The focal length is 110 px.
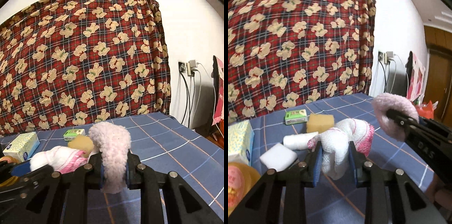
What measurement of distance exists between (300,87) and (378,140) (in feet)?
1.17

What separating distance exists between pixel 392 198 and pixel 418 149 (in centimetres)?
4.7

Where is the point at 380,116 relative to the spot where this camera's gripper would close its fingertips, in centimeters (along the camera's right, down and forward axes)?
(7.1, -3.6, 2.9)

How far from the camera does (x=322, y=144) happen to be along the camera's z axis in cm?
10.4

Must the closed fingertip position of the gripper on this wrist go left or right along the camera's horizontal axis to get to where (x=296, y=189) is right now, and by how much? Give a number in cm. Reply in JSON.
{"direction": "left", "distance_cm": 2.0}

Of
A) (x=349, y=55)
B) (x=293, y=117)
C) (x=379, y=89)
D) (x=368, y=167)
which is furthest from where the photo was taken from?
(x=379, y=89)

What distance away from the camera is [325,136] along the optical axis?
0.349ft

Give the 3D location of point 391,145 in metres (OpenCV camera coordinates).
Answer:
(0.133, 0.084, 0.236)

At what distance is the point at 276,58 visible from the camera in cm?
29.3

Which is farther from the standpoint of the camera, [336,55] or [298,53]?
[336,55]

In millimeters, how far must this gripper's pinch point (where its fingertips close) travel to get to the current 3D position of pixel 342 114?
251

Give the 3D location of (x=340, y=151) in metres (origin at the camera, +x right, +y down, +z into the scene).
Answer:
(0.001, 0.038, 0.097)

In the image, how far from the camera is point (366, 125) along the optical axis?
0.14 m

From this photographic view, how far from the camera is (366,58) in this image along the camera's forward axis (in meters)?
0.53

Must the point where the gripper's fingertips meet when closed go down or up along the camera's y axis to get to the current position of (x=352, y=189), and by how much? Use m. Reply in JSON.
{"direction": "down", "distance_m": 0.084}

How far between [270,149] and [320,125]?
0.12m

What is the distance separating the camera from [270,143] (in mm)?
211

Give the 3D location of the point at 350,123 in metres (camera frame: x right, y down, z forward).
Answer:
(0.014, 0.014, 0.132)

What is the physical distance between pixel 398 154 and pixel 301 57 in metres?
0.46

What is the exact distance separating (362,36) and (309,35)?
1.020 ft

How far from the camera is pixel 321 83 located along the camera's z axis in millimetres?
467

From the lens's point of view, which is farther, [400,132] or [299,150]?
[299,150]

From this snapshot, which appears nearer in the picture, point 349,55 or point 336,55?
point 336,55

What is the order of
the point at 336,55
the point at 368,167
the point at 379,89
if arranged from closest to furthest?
the point at 368,167
the point at 336,55
the point at 379,89

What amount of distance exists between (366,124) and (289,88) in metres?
0.36

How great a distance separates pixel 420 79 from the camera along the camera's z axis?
96.0 cm

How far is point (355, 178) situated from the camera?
6.5 centimetres
